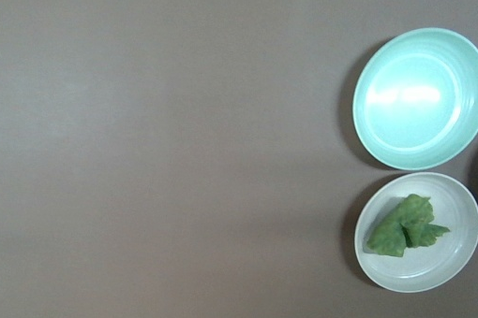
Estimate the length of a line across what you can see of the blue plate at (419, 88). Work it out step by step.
Physical size ≈ 20.1 cm
Edges: (418, 30), (418, 169)
Size in the image = 169 - 30 = 139 px
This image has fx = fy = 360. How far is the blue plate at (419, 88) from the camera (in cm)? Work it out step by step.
Distance = focal length · physical size / size in the image = 360 · 20.1 / 139 = 52.1 cm
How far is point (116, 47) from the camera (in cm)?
53.5
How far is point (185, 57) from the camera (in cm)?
53.8
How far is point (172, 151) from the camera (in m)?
0.567
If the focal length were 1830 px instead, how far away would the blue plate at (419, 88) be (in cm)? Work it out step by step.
Distance = focal length · physical size / size in the image = 1830 · 20.1 / 139 = 264.6 cm
